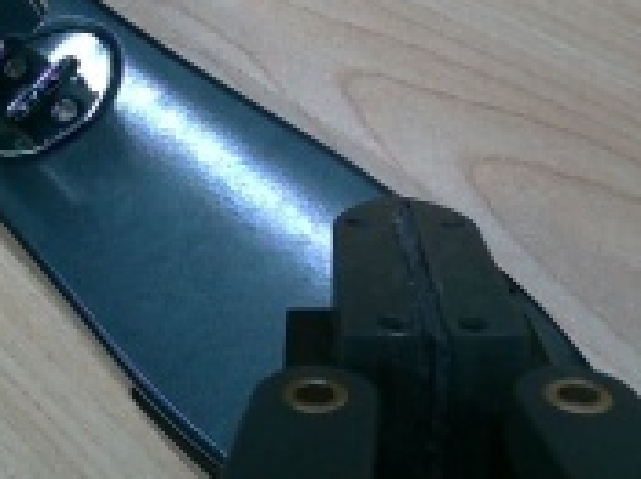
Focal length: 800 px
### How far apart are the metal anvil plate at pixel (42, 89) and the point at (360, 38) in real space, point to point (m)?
0.059 meters

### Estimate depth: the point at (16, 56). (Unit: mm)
132 millimeters

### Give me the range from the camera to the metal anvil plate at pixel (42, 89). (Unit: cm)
13.4 centimeters

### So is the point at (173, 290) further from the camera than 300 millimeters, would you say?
no

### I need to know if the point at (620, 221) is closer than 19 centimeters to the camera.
yes

